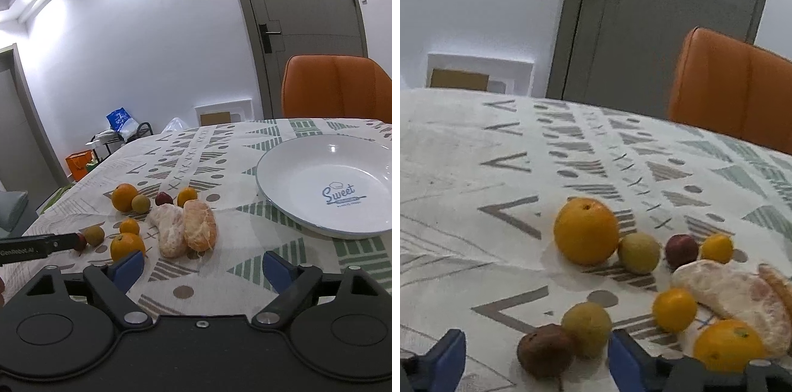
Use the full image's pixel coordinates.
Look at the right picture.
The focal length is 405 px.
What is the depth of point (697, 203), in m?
0.341
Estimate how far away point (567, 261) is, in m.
0.251
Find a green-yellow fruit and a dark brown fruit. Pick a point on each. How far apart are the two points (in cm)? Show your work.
Green-yellow fruit: at (588, 329), depth ≈ 18.7 cm
Dark brown fruit: at (545, 350), depth ≈ 17.3 cm
Difference in the image plane ≈ 2.1 cm
Depth difference = 18.7 - 17.3 = 1.4 cm
Straight-line distance = √(difference in the image plane² + depth difference²) = √(2.1² + 1.4²) = 2.5 cm
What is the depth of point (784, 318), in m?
0.215
